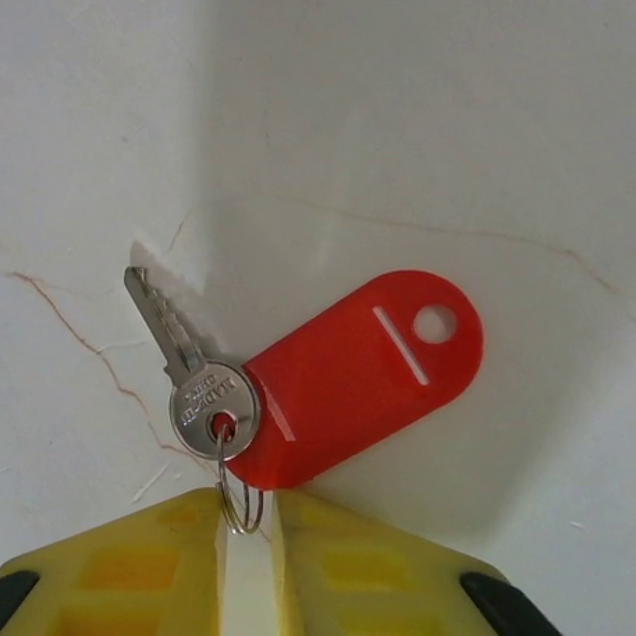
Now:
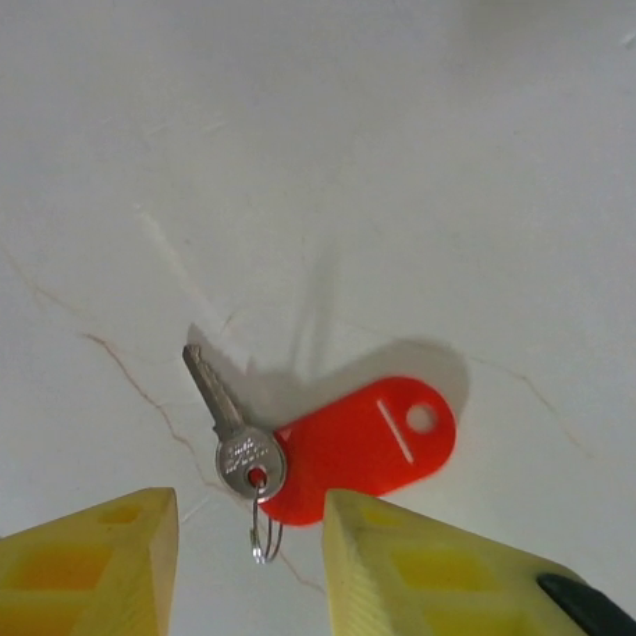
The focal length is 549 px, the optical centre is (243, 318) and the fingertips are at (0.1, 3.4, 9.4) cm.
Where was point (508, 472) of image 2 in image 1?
[561, 384]
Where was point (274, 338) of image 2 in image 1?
[237, 244]
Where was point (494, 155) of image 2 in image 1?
out of view
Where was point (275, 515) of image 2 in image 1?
[250, 478]
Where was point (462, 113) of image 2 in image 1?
out of view
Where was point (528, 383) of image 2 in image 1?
[576, 259]
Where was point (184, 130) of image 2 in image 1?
[114, 3]
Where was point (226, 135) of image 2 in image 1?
[164, 0]
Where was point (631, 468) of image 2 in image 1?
out of view
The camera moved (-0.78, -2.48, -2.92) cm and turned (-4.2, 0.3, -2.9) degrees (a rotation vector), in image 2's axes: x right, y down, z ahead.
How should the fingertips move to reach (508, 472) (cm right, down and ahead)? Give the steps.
Same point in image 1: (561, 384)
Lens distortion: small
Corrected for the turn = (561, 384) rotated by (4.2, -0.3, 2.9) degrees = (552, 359)
Disparity in y = 359 - 472 = -113 px
Pixels from centre = 359 - 318 = 41 px
Depth = (focal length · move down - pixels from centre · move ahead) / disparity = (549 · (-2.48) - 41 · (-2.92)) / (-113) = (-1361.52 - (-119.72)) / (-113) = -1241.8 / (-113) = 11.0 cm
Right of the camera = (x - centre x) · depth / focal length = (508 - 243) · 11.0 / 549 = 5.3 cm
Down from the camera = (y - centre y) · depth / focal length = (472 - 318) · 11.0 / 549 = 3.1 cm
From the fingertips = (right, down, depth) - fingertips = (5.3, 3.1, 11.0) - (0.1, 3.4, 9.4) = (5.2, -0.3, 1.6) cm
Between the fingers? no
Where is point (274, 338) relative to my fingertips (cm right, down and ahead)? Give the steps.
Same point in image 1: (237, 244)
Lens distortion: small
Corrected for the turn = (237, 244) rotated by (4.2, -0.3, 2.9) degrees = (239, 202)
Disparity in y = 202 - 338 = -136 px
Pixels from centre = 202 - 318 = -116 px
Depth = (focal length · move down - pixels from centre · move ahead) / disparity = (549 · (-2.48) - (-116) · (-2.92)) / (-136) = (-1361.52 - 338.72) / (-136) = -1700.24 / (-136) = 12.5 cm
Right of the camera = (x - centre x) · depth / focal length = (274 - 243) · 12.5 / 549 = 0.7 cm
Down from the camera = (y - centre y) · depth / focal length = (338 - 318) · 12.5 / 549 = 0.5 cm
From the fingertips = (right, down, depth) - fingertips = (0.7, 0.5, 12.5) - (0.1, 3.4, 9.4) = (0.6, -2.9, 3.1) cm
Between the fingers? no
